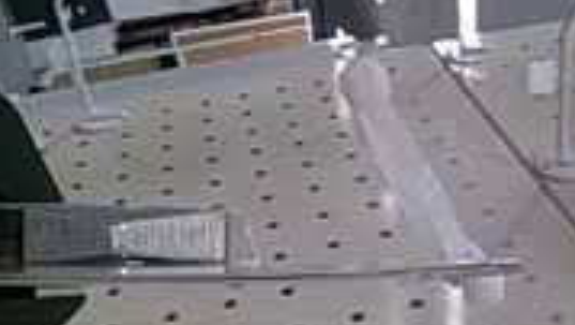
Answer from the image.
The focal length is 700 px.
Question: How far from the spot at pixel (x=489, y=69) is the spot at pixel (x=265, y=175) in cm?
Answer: 20.1

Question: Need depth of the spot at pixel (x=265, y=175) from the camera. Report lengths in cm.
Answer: 44.5

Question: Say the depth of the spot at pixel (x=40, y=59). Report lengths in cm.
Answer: 501.5

